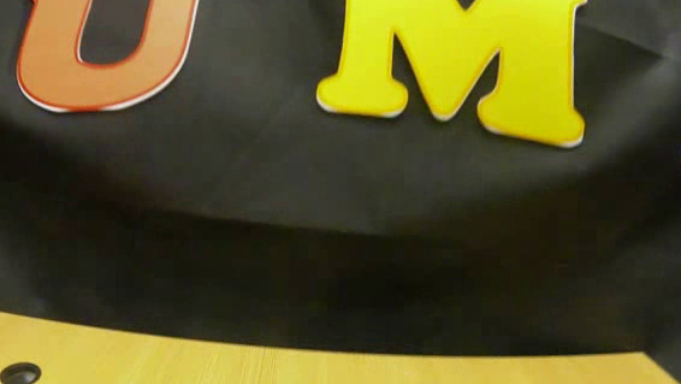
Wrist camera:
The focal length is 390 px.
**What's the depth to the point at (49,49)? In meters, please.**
Somewhere near 0.380 m.

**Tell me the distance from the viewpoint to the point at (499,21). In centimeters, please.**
The point at (499,21) sits about 42.0 cm away.

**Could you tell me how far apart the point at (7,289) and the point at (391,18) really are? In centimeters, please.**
Just about 71.5 cm.

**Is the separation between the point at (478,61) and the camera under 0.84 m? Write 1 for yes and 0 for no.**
1

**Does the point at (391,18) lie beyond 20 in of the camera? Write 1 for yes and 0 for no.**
0

